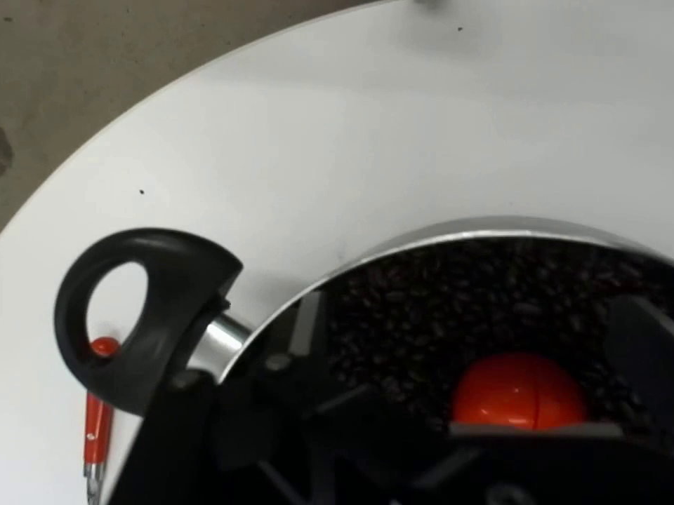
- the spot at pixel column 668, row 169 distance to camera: 23.6 cm.
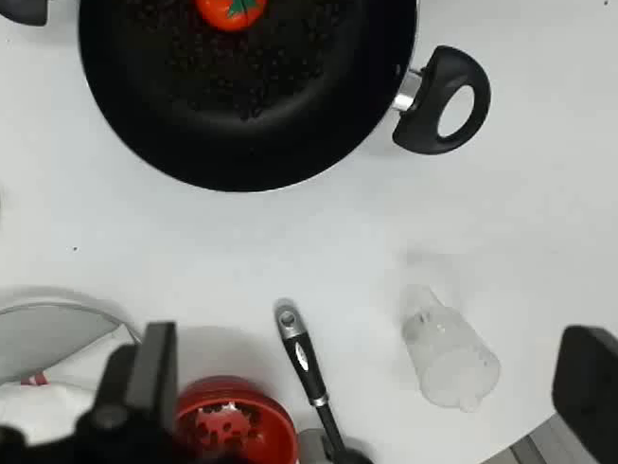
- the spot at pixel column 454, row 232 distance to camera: 70.2 cm.
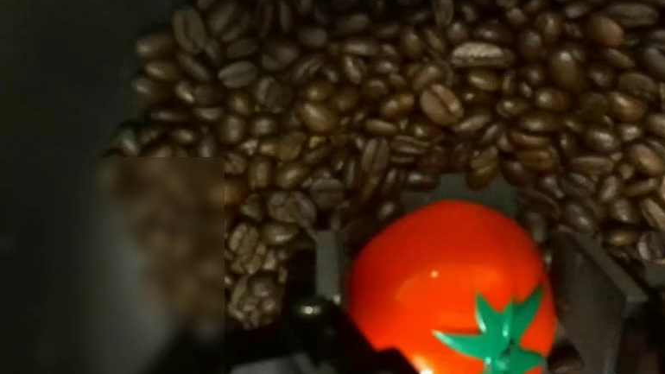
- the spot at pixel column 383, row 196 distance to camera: 18.2 cm.
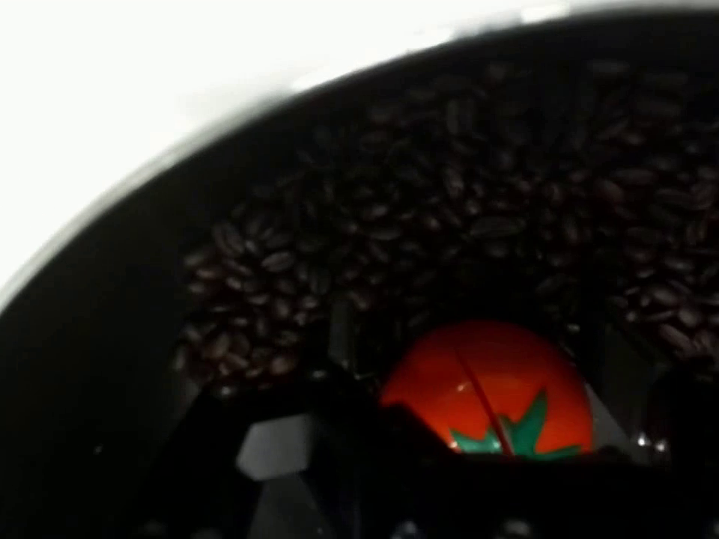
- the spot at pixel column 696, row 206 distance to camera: 14.1 cm.
